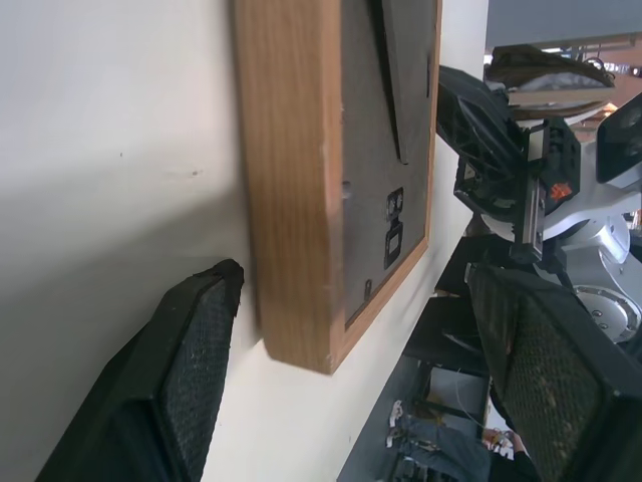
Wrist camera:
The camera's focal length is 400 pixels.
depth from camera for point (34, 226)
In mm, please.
62 mm
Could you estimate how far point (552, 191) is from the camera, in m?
0.181 m
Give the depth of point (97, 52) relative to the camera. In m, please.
0.066 m
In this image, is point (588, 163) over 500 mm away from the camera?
No
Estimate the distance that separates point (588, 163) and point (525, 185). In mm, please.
42 mm
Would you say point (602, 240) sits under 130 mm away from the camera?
No
